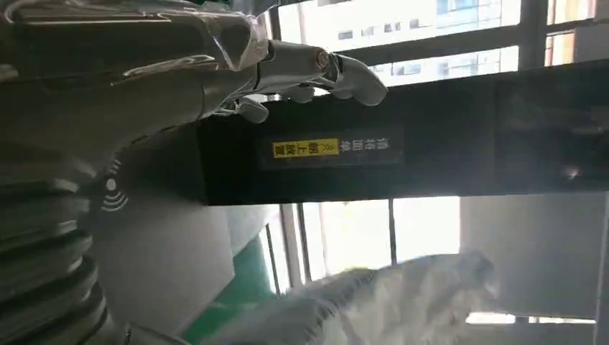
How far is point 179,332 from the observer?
0.42m
